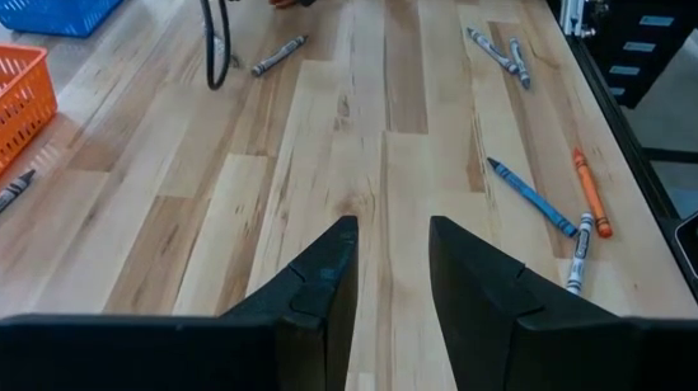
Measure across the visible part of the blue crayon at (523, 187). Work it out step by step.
Actual size ~ 9.2 cm
Edge pixels: (489, 157), (575, 235)
Apparent size = sqrt((575 - 489)**2 + (235 - 157)**2) = 116 px
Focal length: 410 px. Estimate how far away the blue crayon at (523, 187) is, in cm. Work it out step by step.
Distance = focal length * actual size / apparent size = 410 * 9.2 / 116 = 32.5 cm
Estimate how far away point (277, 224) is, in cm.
31.2
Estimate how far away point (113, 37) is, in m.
0.458
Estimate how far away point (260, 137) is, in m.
0.371
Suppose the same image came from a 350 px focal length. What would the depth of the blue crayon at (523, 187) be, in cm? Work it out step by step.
Distance = focal length * actual size / apparent size = 350 * 9.2 / 116 = 27.8 cm
